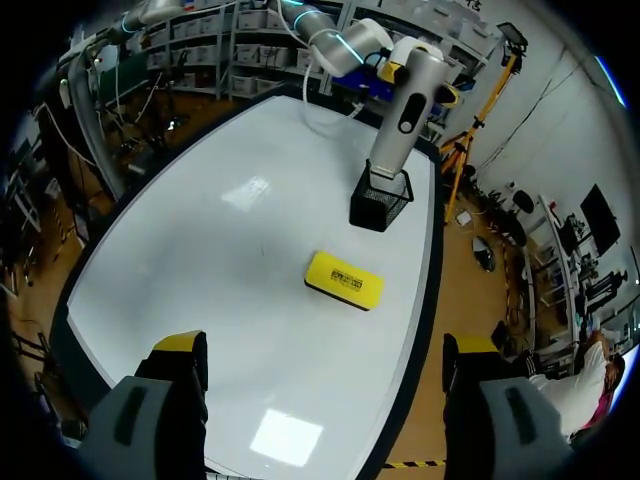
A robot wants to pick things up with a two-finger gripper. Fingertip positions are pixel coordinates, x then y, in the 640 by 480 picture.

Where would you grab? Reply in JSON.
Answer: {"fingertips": [[333, 310], [346, 259]]}

